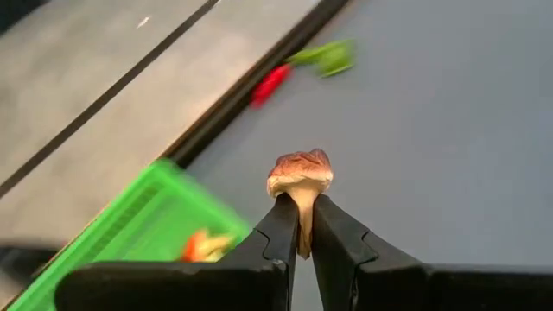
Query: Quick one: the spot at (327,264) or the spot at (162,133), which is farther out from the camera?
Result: the spot at (162,133)
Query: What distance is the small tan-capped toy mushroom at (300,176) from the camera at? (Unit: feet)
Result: 0.3 ft
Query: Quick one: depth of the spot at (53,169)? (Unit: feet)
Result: 4.3 ft
